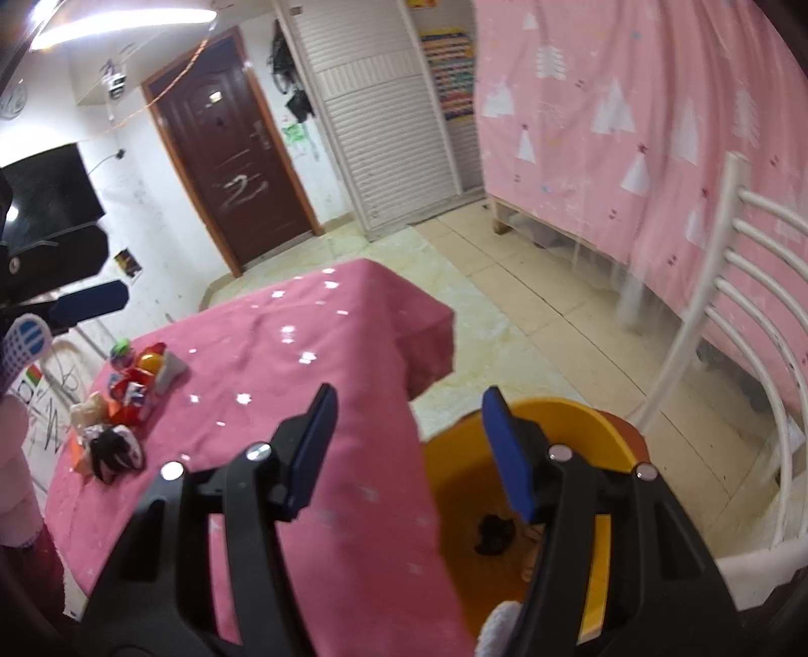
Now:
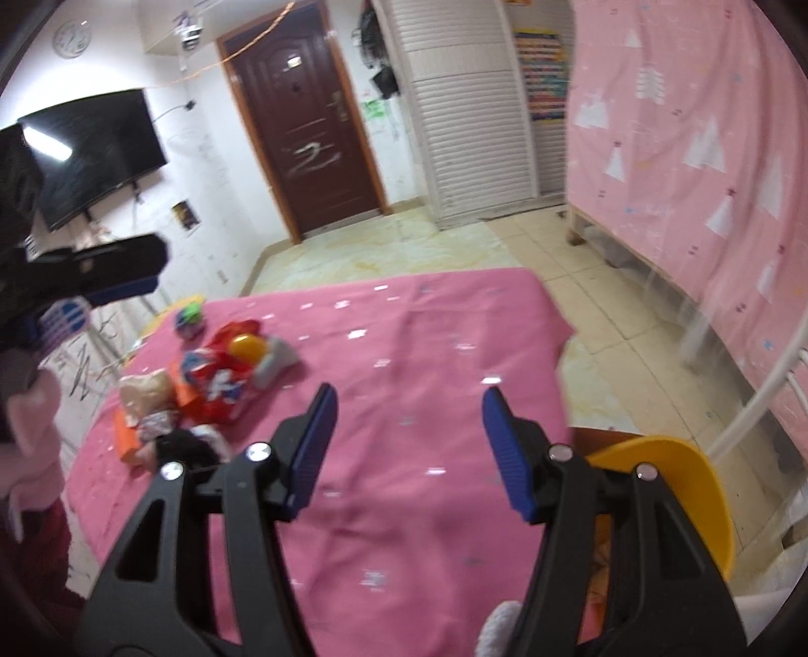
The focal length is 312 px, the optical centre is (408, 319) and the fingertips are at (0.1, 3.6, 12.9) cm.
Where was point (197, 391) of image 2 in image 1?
[120, 404]
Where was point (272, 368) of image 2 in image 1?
[167, 376]
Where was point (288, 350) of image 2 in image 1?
[177, 361]
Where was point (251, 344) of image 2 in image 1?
[153, 360]
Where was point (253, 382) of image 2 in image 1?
[154, 390]
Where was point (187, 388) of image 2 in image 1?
[114, 404]
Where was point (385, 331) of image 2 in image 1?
[242, 334]
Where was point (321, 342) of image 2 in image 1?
[203, 352]
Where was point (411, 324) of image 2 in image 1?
[259, 325]
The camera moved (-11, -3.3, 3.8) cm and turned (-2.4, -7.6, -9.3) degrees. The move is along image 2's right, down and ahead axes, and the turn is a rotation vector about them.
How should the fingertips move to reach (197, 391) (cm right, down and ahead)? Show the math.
Same point in image 1: (120, 404)
Lens distortion: large, but it has little effect on this depth
Without the rotation = (120, 404) rotated by (2.4, 7.6, 9.3) degrees = (183, 343)
Disparity in y = 343 − 391 = -48 px
Pixels from centre = 343 − 319 = 24 px
Depth = (focal length × move down − pixels from centre × move ahead) ÷ disparity = (312 × (-3.3) − 24 × 3.8) ÷ (-48) = (-1029.6 − 91.2) ÷ (-48) = -1120.8 ÷ (-48) = 23.3 cm
Right of the camera ≈ -19.4 cm
Down from the camera ≈ 6.6 cm
Offset = (right, down, depth) − fingertips = (-19.4, 6.6, 23.3) − (0.1, 3.6, 12.9) = (-19.5, 3.0, 10.4) cm
Between the fingers? no
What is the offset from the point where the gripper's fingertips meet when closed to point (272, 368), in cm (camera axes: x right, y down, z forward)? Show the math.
Same point in image 1: (167, 376)
Lens distortion: too large to triangulate
Estimated depth ≈ 25.0 cm
Right of the camera ≈ -11.8 cm
Down from the camera ≈ 4.2 cm
Offset = (right, down, depth) − fingertips = (-11.8, 4.2, 25.0) − (0.1, 3.6, 12.9) = (-11.9, 0.6, 12.1) cm
Between the fingers? no
